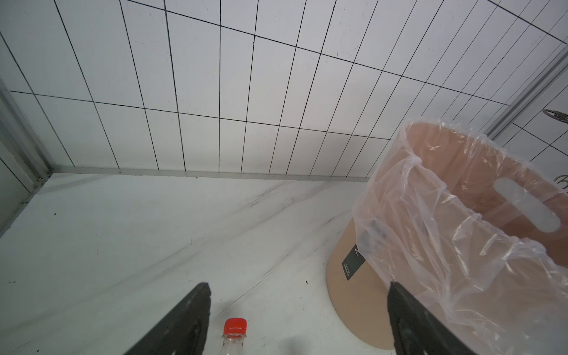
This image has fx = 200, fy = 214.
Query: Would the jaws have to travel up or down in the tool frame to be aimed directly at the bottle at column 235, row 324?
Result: Down
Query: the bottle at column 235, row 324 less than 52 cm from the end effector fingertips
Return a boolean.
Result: True
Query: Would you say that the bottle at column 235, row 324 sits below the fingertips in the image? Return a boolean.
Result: True
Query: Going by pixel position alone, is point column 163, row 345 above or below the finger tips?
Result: Below
